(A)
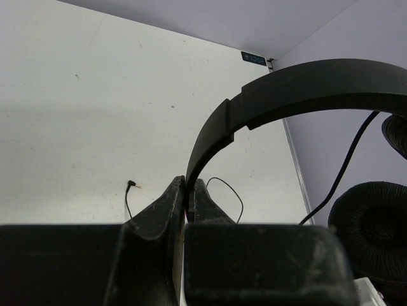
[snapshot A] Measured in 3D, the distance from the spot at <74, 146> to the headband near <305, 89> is 45 centimeters.
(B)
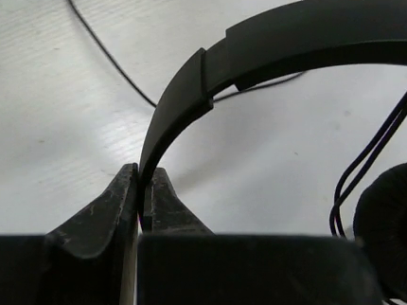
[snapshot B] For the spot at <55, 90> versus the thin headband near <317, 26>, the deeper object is the spot at <55, 90>.
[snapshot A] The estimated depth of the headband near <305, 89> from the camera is 8 centimeters.
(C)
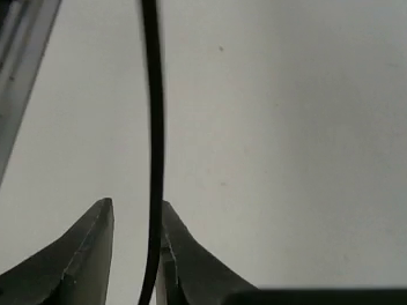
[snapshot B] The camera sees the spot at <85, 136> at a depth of 26 centimeters.
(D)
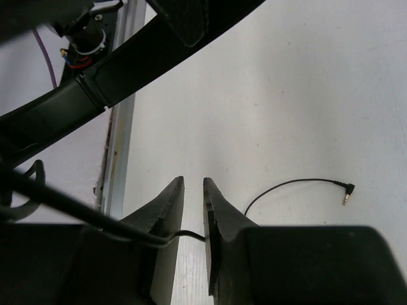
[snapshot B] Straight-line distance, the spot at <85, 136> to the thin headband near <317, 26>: 20 centimeters.
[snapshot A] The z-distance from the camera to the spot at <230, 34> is 71 centimeters.
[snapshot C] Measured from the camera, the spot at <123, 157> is 43 centimeters away.
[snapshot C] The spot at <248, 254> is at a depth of 38 centimeters.
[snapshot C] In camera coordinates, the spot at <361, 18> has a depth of 62 centimeters.
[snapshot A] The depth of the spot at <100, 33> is 53 centimeters.
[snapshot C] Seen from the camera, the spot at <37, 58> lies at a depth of 52 centimeters.
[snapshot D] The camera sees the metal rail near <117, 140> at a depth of 42 centimeters.
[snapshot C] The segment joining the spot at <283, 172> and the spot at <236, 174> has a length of 5 centimeters.
